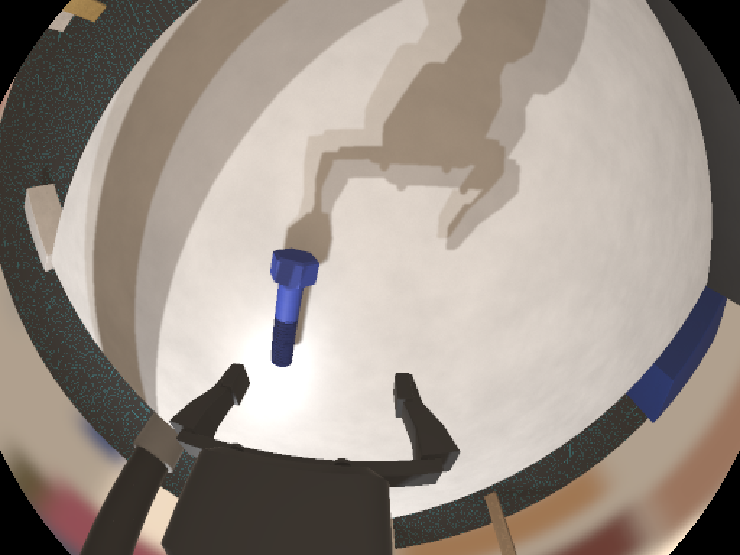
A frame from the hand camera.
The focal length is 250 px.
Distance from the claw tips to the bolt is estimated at two inches.
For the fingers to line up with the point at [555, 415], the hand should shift ten inches right.
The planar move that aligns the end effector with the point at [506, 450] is eight inches right and nine inches down.
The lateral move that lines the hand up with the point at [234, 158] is two inches left.
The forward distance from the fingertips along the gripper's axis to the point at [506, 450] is two inches.
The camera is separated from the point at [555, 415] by nine inches.
